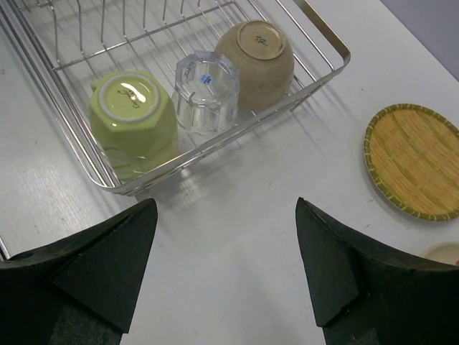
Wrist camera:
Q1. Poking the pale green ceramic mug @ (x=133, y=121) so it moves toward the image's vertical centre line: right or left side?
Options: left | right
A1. left

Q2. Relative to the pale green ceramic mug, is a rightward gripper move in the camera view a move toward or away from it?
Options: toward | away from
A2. away from

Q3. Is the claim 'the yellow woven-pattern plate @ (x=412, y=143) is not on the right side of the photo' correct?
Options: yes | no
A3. no

